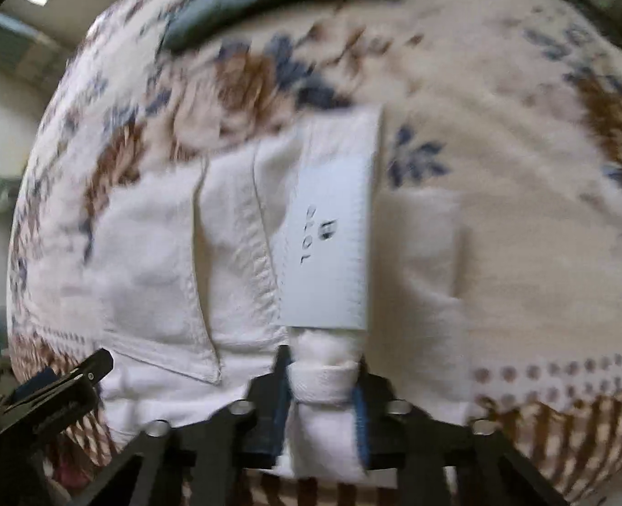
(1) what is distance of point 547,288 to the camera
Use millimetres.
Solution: 175 millimetres
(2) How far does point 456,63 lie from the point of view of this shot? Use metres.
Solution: 0.227 metres
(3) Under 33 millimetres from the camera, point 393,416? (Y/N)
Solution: N
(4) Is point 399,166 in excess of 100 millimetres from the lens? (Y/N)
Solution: Y
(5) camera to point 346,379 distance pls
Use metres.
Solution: 0.089 metres
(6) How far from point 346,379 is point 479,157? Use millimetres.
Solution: 226 millimetres
